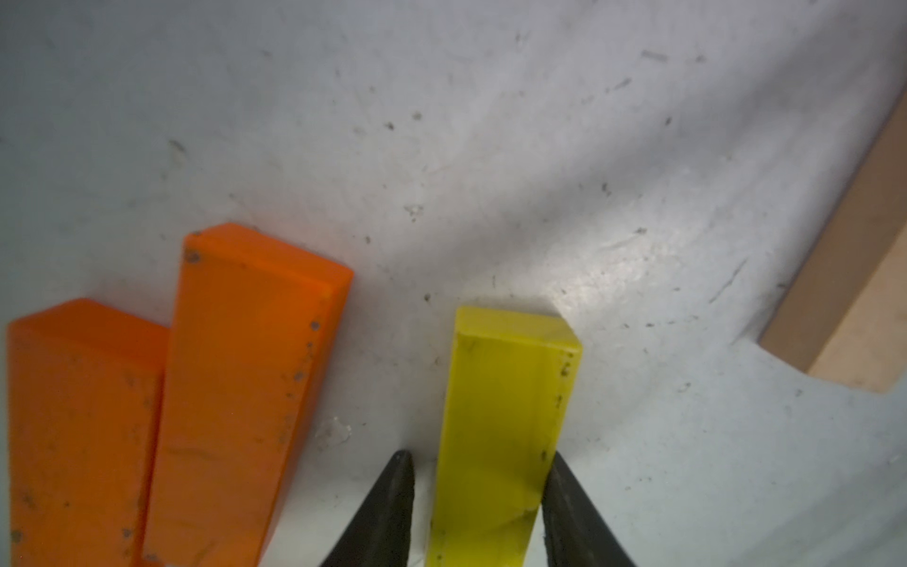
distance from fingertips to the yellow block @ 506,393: 38 mm
